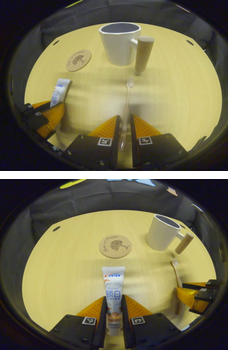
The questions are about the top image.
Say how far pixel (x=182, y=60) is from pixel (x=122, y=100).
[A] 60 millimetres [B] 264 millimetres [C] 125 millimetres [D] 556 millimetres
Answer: [B]
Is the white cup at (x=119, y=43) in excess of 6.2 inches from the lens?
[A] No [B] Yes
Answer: [A]
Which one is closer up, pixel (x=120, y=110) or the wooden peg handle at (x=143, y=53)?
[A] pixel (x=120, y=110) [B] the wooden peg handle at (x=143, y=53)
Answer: [B]
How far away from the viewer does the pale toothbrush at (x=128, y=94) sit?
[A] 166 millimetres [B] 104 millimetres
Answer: [A]
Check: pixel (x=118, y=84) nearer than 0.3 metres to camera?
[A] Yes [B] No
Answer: [A]
